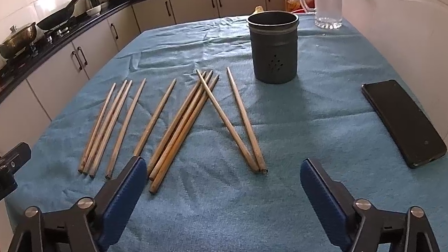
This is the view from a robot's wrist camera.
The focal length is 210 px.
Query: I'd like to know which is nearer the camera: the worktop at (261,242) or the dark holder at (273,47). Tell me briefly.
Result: Going with the worktop.
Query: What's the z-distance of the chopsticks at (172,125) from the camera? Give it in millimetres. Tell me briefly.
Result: Estimated at 290 millimeters.
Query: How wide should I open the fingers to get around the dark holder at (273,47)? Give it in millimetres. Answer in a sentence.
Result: It's about 71 millimeters across.
